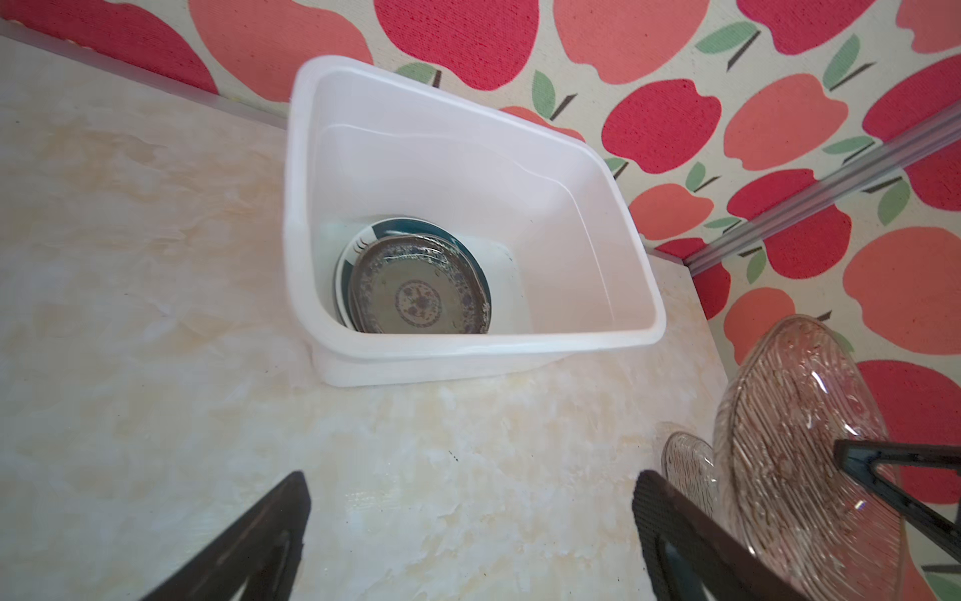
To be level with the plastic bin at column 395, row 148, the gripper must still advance 300 millimeters.
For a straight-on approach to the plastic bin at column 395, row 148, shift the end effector 73 millimeters to the left and 58 millimeters up.
